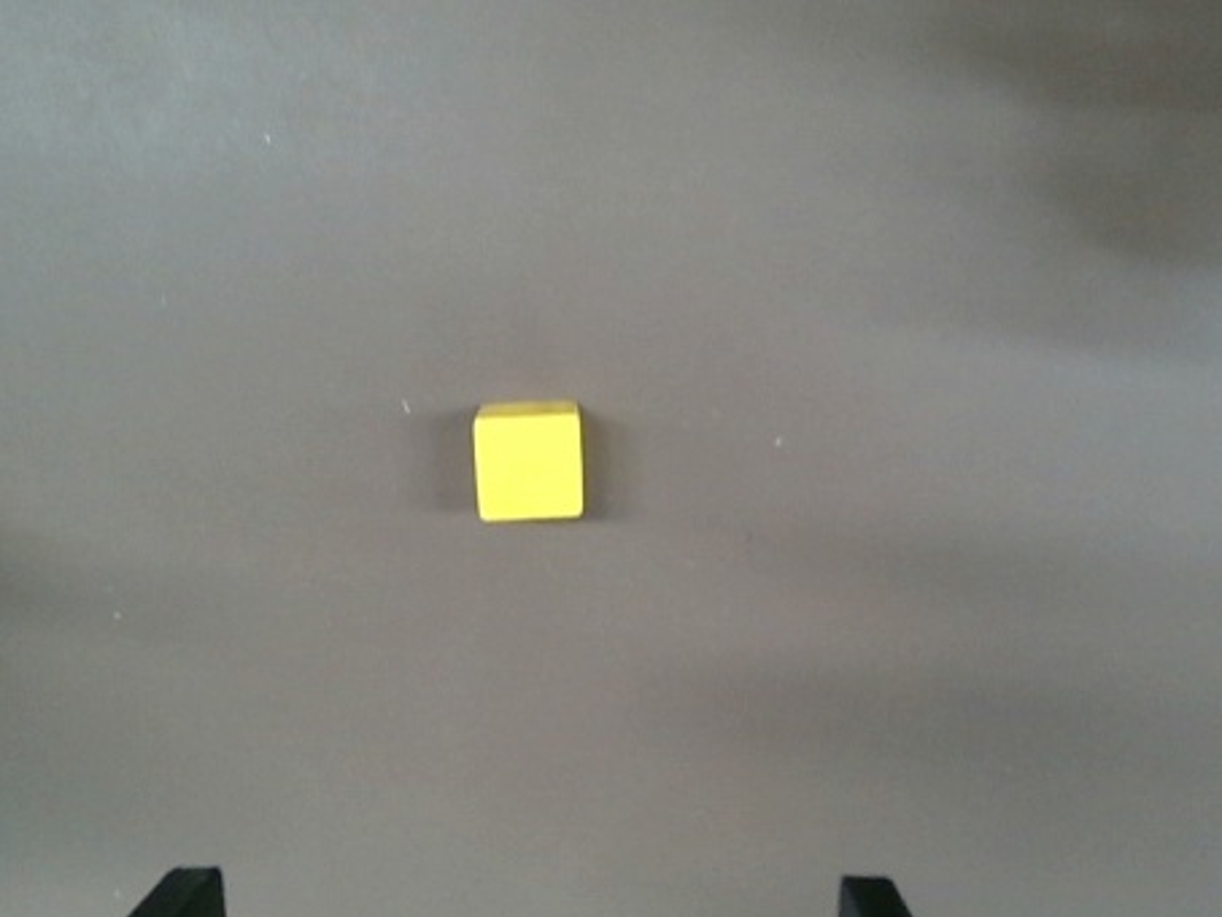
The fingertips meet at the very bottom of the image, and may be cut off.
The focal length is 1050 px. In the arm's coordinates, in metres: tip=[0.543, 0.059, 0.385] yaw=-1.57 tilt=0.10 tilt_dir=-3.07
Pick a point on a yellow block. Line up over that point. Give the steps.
Yellow block: at (530, 470)
Spot straight below the gripper: (575, 497)
Error right in the picture ~ -0.022 m
Error up in the picture ~ 0.013 m
Picture right, in the arm's axes = (cos(yaw), sin(yaw)) = (cos(-1.57), sin(-1.57)) = (0.001, -1.000)
Picture up, in the arm's axes = (-sin(yaw), cos(yaw)) = (1.000, 0.001)
Move = error right * picture right + error up * picture up = -0.022 * (0.001, -1.000) + 0.013 * (1.000, 0.001) = (0.013, 0.022) m
Goal = tip + move = (0.543, 0.059) + (0.013, 0.022) = (0.556, 0.081) m
Length of the move = sqrt(0.013**2 + 0.022**2) = 0.026 m
Lined up to begin with (within 0.02 m)? 0.026 >= 0.02, so no
